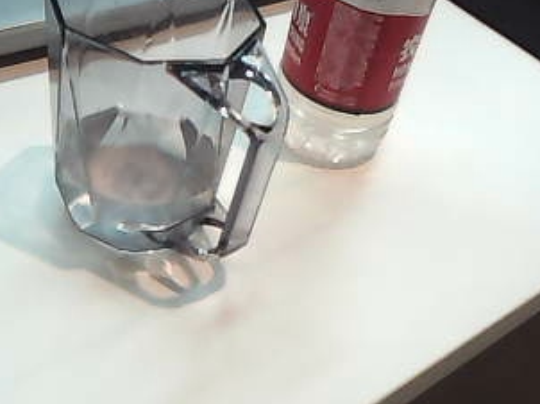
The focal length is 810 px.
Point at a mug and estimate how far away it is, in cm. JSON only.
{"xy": [156, 101], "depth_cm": 28.4}
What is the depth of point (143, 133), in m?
0.30
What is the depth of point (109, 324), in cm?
32.4
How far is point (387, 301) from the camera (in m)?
0.36
